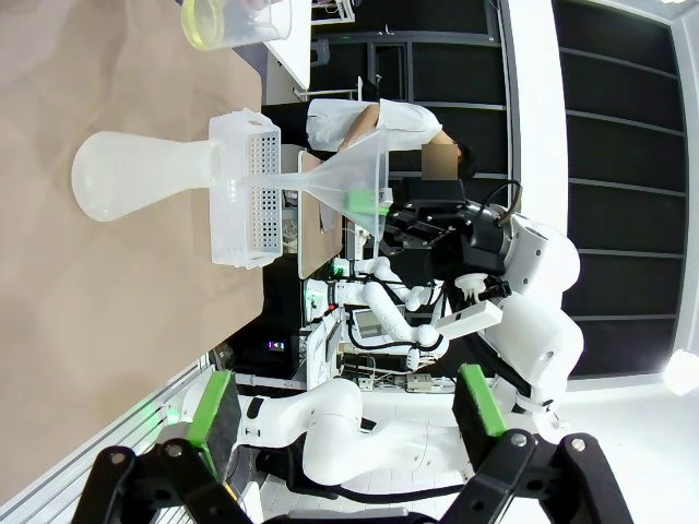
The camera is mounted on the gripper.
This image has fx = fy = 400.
Looking through the camera, point (260,276) is about 37 inches away.
Looking through the camera, point (600,28) is about 145 inches away.
Looking through the camera, point (493,61) is about 169 inches away.
Looking through the camera, point (188,61) is about 22 inches away.
Looking through the camera, point (85,301) is about 15 inches away.
